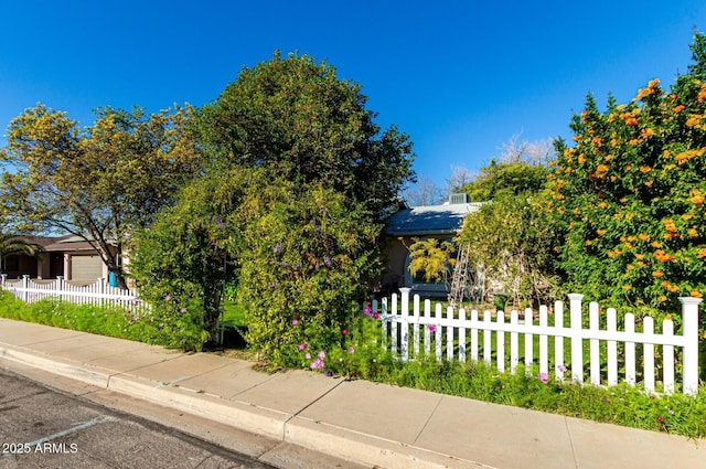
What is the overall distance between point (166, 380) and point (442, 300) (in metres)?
10.2

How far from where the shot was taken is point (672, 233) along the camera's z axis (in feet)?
12.6

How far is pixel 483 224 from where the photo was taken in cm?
878

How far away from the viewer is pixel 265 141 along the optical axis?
33.4 feet

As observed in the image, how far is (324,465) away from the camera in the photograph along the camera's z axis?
3223mm

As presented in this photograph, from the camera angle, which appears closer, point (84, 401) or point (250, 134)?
point (84, 401)

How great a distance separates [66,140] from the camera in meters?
13.1

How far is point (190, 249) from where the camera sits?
19.9ft

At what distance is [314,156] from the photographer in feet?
32.6

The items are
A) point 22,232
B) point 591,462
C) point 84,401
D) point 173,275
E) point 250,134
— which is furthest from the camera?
point 22,232

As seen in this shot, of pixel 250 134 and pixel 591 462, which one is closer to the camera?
pixel 591 462

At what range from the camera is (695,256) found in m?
3.77

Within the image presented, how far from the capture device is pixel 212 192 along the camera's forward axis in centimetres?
655

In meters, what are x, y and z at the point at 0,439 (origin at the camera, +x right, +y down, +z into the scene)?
(-3.23, 1.88, 3.54)

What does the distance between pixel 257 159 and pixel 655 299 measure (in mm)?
9045

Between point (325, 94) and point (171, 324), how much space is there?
6.76 metres

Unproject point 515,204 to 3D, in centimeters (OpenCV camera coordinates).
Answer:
(361, -66, 859)

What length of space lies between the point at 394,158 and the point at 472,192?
53.5 feet

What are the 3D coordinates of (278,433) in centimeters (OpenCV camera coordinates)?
(-72, 191, 372)

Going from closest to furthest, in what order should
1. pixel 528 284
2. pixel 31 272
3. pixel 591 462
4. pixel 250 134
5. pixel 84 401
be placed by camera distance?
pixel 591 462, pixel 84 401, pixel 528 284, pixel 250 134, pixel 31 272

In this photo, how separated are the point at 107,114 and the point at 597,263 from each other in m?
15.1

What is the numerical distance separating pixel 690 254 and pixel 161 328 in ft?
22.9

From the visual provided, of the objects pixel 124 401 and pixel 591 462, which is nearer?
pixel 591 462
